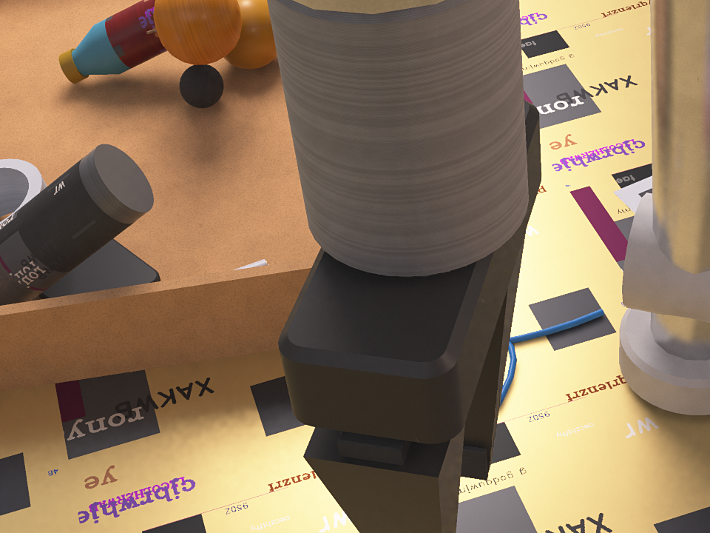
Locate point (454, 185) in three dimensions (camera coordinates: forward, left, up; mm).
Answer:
(321, -23, 19)

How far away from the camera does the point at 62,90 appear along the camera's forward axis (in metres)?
1.311

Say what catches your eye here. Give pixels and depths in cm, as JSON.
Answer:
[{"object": "bottle", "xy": [115, 44], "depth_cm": 126.5}]

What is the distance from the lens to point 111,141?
124.3 centimetres

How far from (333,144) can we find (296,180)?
0.856 m

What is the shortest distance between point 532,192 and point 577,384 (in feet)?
1.964

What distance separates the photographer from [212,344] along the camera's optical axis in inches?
40.22

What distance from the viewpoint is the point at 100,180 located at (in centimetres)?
97.3

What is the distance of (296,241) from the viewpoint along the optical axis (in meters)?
1.114

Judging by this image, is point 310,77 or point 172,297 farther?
point 172,297

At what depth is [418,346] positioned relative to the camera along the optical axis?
0.323 meters

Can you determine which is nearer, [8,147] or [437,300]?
[437,300]

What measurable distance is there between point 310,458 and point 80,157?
3.031 feet

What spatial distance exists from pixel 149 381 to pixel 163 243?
0.489ft

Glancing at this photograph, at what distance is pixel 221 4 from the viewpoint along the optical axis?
1.178 meters

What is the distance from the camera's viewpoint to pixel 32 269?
1.010m

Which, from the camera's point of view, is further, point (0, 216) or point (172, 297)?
point (0, 216)

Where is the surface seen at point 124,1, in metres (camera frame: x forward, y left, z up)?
(1.417, 0.234, 0.268)
